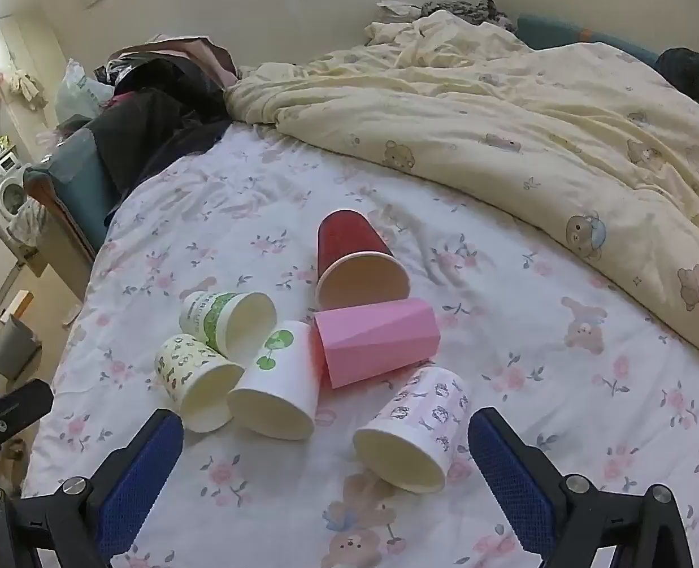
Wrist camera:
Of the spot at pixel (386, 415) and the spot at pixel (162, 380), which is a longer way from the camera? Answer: the spot at pixel (162, 380)
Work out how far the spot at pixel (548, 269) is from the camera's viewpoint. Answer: about 13.0 in
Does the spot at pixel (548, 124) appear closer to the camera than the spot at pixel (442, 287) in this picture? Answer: nope
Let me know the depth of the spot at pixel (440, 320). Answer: about 13.0 in
